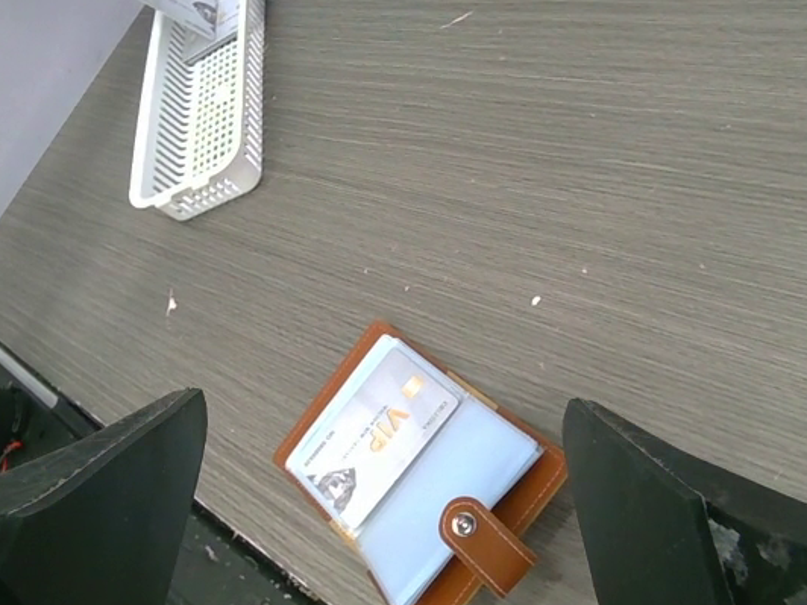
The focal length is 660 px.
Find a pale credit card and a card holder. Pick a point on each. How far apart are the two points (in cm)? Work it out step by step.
Pale credit card: at (375, 435), depth ≈ 34.8 cm
Card holder: at (483, 529), depth ≈ 25.9 cm
Offset in the image plane ≈ 5.1 cm
Depth offset = 34.8 − 25.9 = 8.9 cm
Total distance = √(offset in the image plane² + depth offset²) = √(5.1² + 8.9²) = 10.3 cm
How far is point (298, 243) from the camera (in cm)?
44.8
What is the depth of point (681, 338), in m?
0.305
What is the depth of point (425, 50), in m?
0.467
